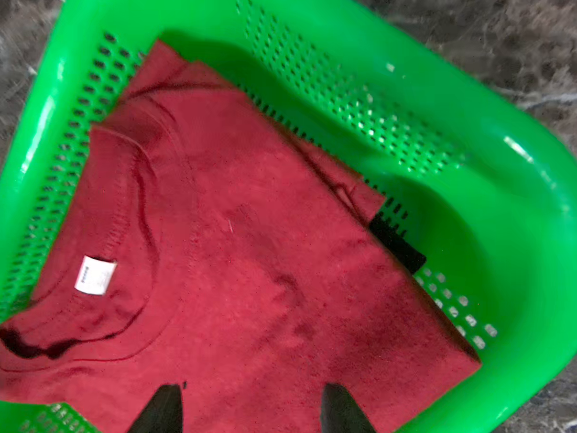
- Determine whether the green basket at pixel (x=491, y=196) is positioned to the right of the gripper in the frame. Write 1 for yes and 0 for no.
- 1
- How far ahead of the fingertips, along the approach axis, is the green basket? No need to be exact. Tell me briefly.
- About 74 millimeters, forward only.
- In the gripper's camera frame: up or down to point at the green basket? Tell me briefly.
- Up, in the image.
